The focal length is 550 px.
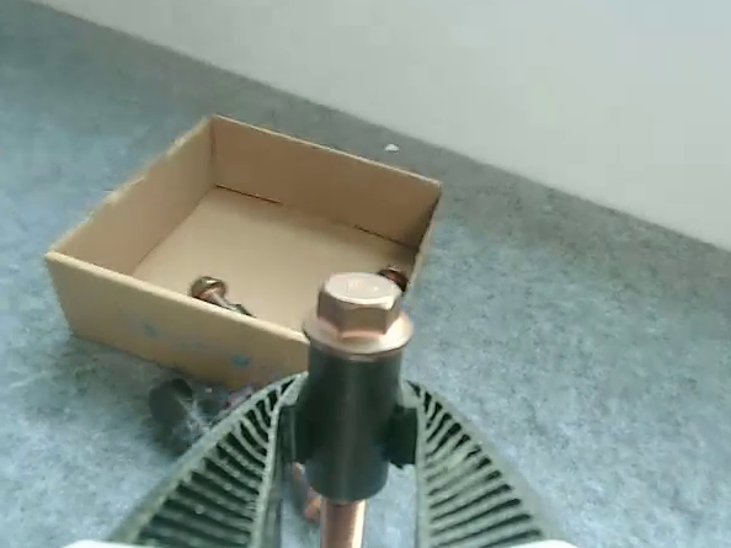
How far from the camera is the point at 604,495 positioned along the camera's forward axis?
0.251 m

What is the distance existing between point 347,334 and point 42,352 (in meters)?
0.223

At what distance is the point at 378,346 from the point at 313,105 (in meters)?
0.438

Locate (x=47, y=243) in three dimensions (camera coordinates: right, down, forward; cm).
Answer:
(-18.1, -1.7, 32.3)

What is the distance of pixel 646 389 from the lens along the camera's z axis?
0.999 ft

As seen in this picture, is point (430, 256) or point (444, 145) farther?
point (444, 145)

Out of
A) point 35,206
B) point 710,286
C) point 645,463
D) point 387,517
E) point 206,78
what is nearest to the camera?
point 387,517

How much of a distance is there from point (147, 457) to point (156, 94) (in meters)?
0.342

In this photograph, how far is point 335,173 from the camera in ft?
1.144

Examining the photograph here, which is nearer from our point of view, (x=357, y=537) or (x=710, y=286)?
(x=357, y=537)

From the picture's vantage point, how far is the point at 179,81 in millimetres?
501

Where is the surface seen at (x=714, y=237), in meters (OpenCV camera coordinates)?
(0.272, -0.029, 0.427)

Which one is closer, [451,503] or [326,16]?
[451,503]

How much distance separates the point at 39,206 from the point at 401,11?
292mm

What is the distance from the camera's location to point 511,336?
320 mm

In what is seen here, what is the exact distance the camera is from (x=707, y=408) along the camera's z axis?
0.985 feet

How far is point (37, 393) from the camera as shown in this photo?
0.822ft

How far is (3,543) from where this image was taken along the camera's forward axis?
0.665 feet

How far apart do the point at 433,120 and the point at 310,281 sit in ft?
0.711

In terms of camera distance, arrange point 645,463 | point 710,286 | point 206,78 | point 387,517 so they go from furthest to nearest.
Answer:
point 206,78 → point 710,286 → point 645,463 → point 387,517

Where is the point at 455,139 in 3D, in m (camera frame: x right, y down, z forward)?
(0.077, -0.115, 0.473)

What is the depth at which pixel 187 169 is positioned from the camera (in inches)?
13.42

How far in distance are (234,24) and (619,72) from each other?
32.6cm
